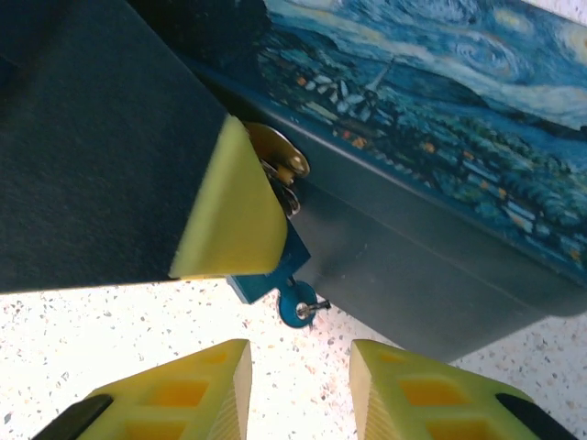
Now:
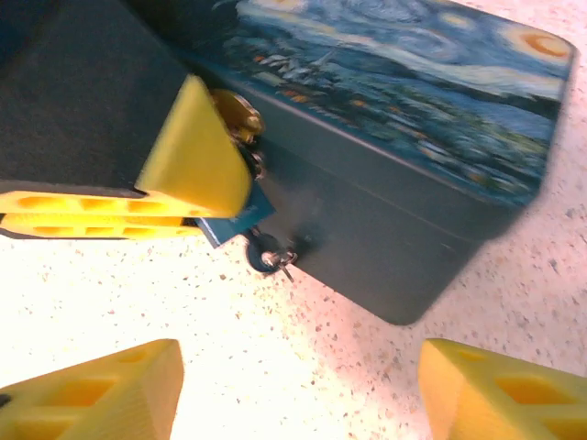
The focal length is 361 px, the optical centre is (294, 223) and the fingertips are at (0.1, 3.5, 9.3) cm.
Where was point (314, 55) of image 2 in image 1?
[365, 75]
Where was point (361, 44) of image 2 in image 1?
[416, 57]
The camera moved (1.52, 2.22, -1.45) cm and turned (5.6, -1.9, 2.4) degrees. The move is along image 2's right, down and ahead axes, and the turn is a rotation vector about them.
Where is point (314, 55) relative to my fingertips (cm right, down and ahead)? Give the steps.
Match in image 1: (365, 75)
Lens distortion: small
Corrected for the turn = (365, 75) rotated by (-5.6, 1.9, -2.4) degrees = (369, 111)
Shift in y = 111 - 55 = 56 px
Pixels from centre = 111 - 223 = -112 px
Depth = (focal length · move down - pixels from centre · move ahead) / shift = (361 · 2.22 - (-112) · (-1.45)) / 56 = (801.42 - 162.4) / 56 = 639.02 / 56 = 11.4 cm
Right of the camera = (x - centre x) · depth / focal length = (314 - 294) · 11.4 / 361 = 0.6 cm
Down from the camera = (y - centre y) · depth / focal length = (55 - 223) · 11.4 / 361 = -5.3 cm
From the fingertips = (right, down, depth) - fingertips = (0.6, -5.3, 11.4) - (0.1, 3.5, 9.3) = (0.5, -8.8, 2.1) cm
Between the fingers? no
